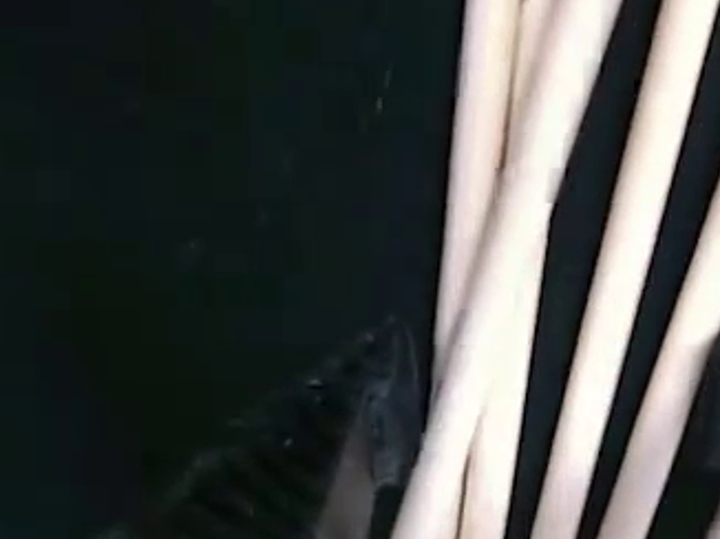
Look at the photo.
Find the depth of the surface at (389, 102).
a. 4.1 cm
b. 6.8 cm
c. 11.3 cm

c. 11.3 cm

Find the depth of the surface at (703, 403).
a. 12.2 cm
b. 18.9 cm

a. 12.2 cm

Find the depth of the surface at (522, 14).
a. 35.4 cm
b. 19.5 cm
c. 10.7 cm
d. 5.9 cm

c. 10.7 cm

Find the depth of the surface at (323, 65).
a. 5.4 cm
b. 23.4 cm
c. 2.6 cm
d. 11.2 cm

d. 11.2 cm

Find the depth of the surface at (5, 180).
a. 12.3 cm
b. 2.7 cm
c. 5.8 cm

a. 12.3 cm

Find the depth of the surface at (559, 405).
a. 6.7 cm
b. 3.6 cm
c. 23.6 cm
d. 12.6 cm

d. 12.6 cm

